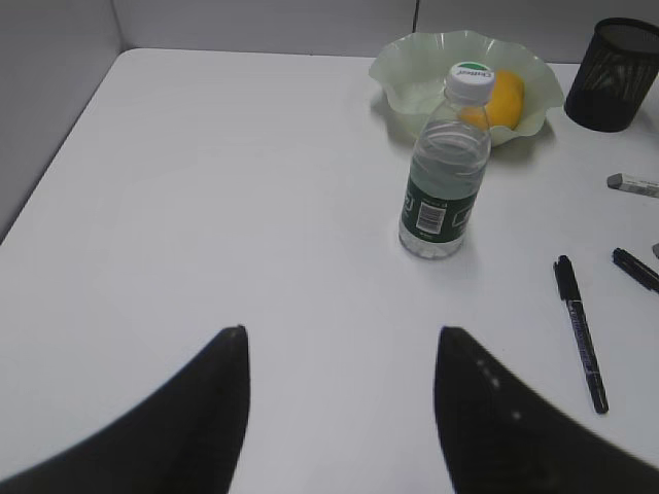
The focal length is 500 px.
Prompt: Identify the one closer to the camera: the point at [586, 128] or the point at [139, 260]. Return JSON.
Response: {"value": "point at [139, 260]"}

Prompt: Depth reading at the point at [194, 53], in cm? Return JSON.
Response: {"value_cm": 68.7}

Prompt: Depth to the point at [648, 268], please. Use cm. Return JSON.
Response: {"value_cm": 44.6}

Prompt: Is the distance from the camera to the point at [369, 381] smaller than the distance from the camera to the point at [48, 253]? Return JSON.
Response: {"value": true}

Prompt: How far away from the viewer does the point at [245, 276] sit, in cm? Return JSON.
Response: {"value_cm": 43.8}

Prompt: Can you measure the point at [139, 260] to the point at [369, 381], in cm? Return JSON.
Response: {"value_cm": 22.5}

